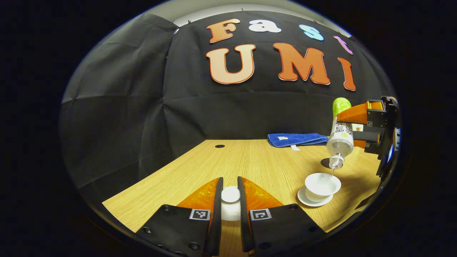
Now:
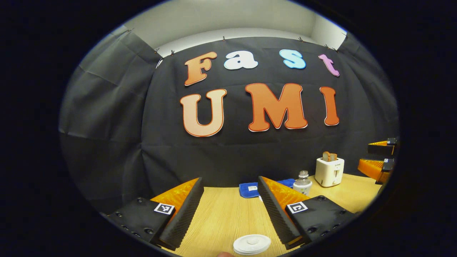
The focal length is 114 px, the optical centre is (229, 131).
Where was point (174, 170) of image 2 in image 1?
[198, 122]
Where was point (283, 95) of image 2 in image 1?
[308, 55]
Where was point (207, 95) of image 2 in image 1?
[236, 48]
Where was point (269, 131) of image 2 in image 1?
[297, 82]
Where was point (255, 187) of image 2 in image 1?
[285, 137]
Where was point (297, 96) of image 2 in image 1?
[320, 58]
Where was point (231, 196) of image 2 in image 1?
[262, 146]
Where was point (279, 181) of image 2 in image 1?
[305, 134]
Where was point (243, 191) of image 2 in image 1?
[274, 140]
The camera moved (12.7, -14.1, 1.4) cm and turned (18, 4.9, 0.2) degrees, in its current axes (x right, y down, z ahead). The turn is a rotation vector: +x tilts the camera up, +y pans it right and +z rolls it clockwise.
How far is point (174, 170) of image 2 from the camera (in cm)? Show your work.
Match in image 1: (198, 122)
Lens distortion: too large to triangulate
Depth ≈ 70.0 cm
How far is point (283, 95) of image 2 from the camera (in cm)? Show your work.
Match in image 1: (308, 55)
Lens distortion: too large to triangulate
Depth ≈ 61.2 cm
